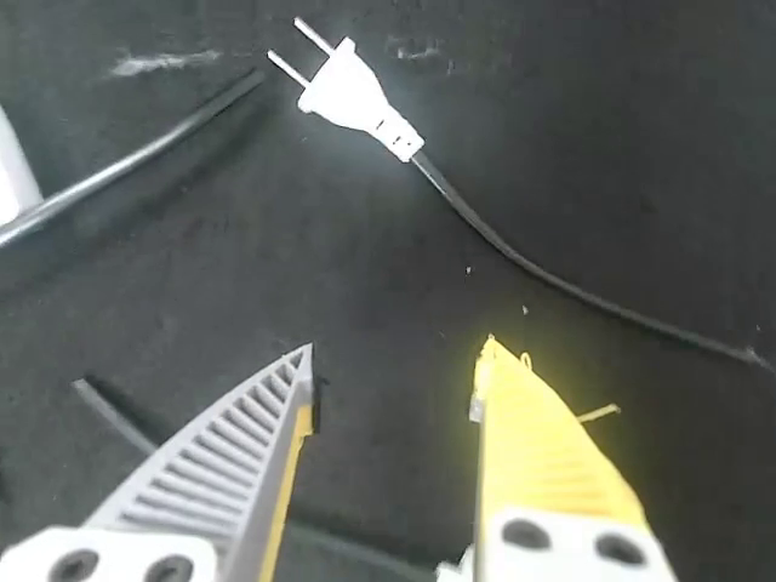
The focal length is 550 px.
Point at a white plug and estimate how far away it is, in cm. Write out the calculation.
Location: (346, 93)
Endpoints: (318, 113), (373, 74)
Size in pixels = sqrt((373 - 318)^2 + (113 - 74)^2) = 67 px
True size ≈ 2.1 cm
Depth = focal length * true size / size in pixels = 550 * 2.1 / 67 = 17.2 cm
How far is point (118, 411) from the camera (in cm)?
17.3
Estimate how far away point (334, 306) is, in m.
0.177
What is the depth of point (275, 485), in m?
0.094
